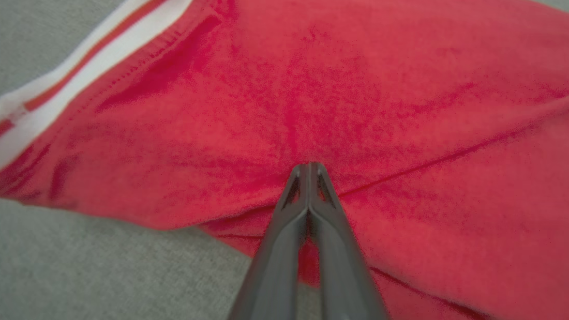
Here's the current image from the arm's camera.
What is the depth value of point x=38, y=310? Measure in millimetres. About 108mm.
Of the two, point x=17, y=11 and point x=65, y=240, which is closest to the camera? That's point x=65, y=240.
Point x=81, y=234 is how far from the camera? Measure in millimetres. Estimated at 120mm.
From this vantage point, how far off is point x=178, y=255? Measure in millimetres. Estimated at 110mm.
